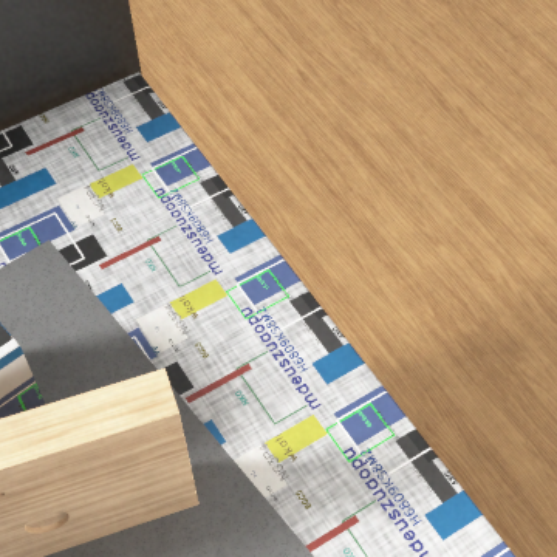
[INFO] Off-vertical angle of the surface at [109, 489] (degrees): 0
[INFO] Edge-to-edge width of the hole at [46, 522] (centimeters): 3.1
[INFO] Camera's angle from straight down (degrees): 35
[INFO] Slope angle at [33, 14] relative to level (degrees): 90
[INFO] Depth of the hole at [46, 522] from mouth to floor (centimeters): 0.4
